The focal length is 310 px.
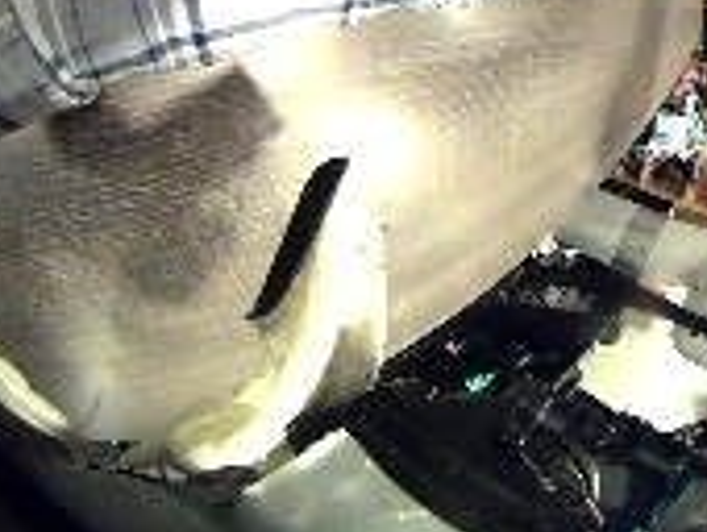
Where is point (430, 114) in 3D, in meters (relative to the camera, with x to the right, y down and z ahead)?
(0.032, -0.062, 0.122)

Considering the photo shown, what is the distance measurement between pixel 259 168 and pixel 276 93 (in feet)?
0.089

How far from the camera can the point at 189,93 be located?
0.274ft

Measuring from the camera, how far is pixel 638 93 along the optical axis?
22.4 cm

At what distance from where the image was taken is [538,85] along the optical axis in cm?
14.0

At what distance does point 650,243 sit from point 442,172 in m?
0.346

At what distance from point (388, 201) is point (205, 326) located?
0.332ft

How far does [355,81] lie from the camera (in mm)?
99

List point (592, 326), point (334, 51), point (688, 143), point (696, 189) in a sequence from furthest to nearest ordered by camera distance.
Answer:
1. point (696, 189)
2. point (688, 143)
3. point (592, 326)
4. point (334, 51)

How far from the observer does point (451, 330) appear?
0.439 m

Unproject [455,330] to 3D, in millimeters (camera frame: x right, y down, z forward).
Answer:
(127, 92, 440)

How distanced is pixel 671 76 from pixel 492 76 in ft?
1.588

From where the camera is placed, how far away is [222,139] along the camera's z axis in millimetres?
97

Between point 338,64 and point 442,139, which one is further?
point 442,139

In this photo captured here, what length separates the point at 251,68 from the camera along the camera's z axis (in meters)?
0.084

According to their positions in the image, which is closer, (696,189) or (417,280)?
(417,280)

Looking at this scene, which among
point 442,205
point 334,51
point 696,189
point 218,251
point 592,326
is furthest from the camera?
point 696,189

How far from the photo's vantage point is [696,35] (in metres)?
0.283

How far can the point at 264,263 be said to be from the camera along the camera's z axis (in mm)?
138

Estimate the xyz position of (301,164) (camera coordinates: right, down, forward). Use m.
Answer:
(-0.020, -0.035, 0.114)

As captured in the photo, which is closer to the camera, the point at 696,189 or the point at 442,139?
the point at 442,139

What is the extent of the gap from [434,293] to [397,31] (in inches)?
6.43

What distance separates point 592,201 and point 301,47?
432mm
